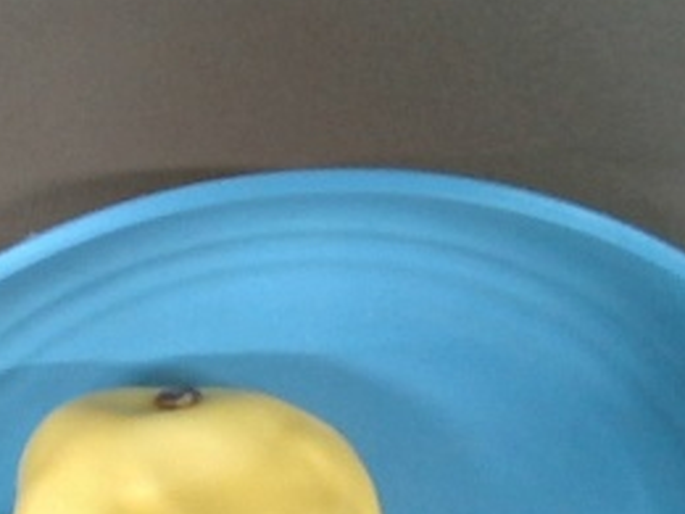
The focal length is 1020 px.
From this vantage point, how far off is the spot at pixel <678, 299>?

approximately 15.5 centimeters

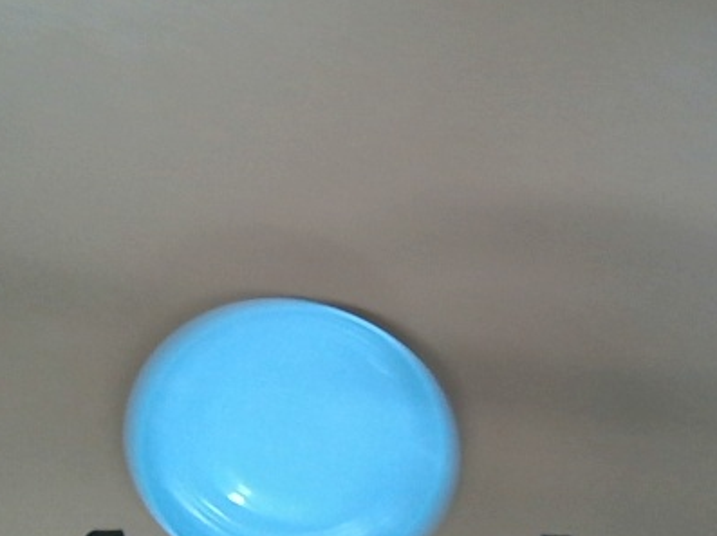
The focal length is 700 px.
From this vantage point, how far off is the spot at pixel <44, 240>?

approximately 42.7 centimeters

